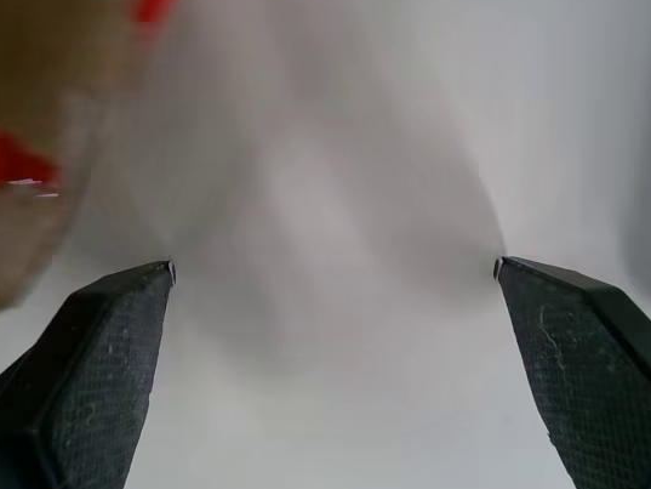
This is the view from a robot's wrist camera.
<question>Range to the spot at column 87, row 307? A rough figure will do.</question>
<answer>The range from the camera to the spot at column 87, row 307 is 7 cm.</answer>
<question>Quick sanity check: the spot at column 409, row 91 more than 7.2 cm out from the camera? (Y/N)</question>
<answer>Y</answer>
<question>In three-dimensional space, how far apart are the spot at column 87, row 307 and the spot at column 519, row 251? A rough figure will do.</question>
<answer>As the crow flies, the spot at column 87, row 307 to the spot at column 519, row 251 is 8 cm.</answer>
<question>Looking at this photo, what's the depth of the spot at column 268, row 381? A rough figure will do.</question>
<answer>The spot at column 268, row 381 is at a depth of 11 cm.</answer>
